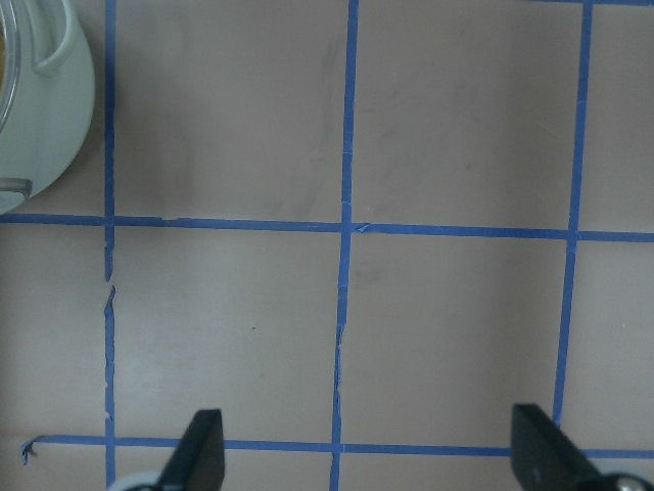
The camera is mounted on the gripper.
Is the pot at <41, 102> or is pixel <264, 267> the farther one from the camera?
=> The farther one is pixel <264, 267>.
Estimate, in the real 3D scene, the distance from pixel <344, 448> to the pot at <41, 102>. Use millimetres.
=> My estimate is 436 mm.
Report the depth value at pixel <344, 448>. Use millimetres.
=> It's 515 mm away.
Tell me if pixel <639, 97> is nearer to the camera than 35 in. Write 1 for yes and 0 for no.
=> 1
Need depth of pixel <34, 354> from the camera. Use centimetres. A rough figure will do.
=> Roughly 50 cm.
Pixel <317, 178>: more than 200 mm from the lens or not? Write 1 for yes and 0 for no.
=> 1
